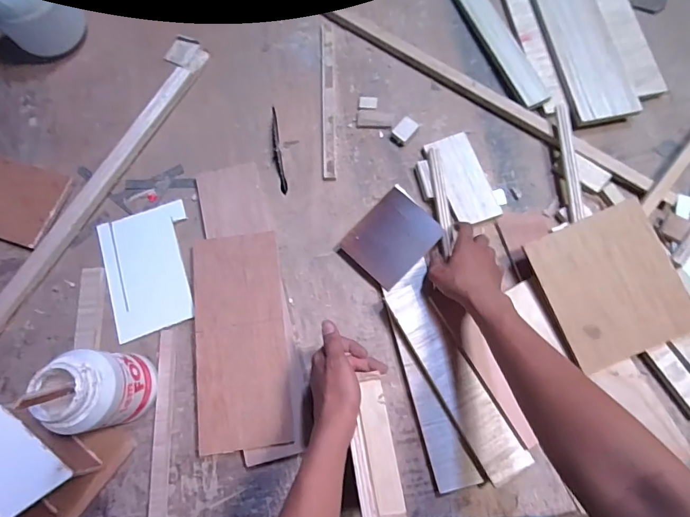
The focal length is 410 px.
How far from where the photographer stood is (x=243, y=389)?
0.586m

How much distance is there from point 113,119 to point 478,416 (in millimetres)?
791

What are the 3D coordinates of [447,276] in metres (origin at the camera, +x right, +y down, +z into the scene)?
(0.137, 0.024, 0.542)

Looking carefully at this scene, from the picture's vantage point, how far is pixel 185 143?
28.19 inches

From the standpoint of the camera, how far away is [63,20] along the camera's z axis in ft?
2.408

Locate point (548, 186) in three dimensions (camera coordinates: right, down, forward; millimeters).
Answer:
(341, -121, 683)

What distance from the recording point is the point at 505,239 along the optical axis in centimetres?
65.3

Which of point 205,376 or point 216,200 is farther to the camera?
point 216,200

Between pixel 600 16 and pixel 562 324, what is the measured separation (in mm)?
576

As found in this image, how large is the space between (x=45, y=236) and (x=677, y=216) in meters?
1.014

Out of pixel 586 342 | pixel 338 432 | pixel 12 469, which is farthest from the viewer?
pixel 586 342

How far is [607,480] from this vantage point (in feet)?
1.030

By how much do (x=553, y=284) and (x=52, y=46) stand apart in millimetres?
952

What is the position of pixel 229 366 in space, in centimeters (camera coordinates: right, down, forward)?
(-16.8, 15.7, 59.4)

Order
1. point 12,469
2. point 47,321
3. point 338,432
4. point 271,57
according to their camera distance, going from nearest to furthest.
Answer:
1. point 338,432
2. point 12,469
3. point 47,321
4. point 271,57

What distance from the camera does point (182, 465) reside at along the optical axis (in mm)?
587

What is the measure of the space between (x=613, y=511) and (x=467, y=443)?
0.840ft

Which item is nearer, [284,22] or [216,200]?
[216,200]

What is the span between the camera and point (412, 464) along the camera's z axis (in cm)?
57.9

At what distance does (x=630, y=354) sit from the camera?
576 millimetres

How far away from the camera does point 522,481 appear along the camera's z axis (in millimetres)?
563

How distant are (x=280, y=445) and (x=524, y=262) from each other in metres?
0.447
